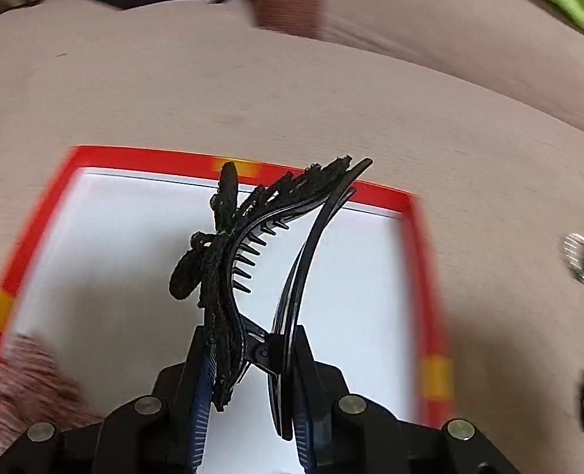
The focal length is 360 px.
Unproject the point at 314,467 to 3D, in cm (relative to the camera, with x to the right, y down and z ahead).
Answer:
(0.6, 4.7, 6.2)

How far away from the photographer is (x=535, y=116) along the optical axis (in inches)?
18.32

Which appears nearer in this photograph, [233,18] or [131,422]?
[131,422]

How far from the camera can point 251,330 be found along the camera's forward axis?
10.7 cm

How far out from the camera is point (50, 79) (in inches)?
12.46

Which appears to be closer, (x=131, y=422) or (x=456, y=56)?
(x=131, y=422)

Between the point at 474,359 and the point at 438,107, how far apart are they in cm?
29.9

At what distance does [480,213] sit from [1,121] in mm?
494

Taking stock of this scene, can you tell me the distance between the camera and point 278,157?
0.966 feet

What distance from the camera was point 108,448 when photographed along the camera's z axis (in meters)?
0.06

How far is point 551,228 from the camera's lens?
316 millimetres

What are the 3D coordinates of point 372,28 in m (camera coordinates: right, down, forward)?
(0.126, -0.305, 0.455)

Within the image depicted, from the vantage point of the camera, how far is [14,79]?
1.023 feet

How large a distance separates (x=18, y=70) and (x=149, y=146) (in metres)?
0.27

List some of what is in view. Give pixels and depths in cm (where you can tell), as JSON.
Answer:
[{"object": "red-rimmed white tray", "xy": [370, 298], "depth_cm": 23.1}, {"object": "black hair clip", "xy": [254, 251]}, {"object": "striped pink scrunchie", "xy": [21, 391], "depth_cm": 12.7}]

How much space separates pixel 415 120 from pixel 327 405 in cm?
35.6

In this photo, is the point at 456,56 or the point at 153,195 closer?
the point at 153,195

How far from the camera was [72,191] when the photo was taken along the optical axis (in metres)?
0.23
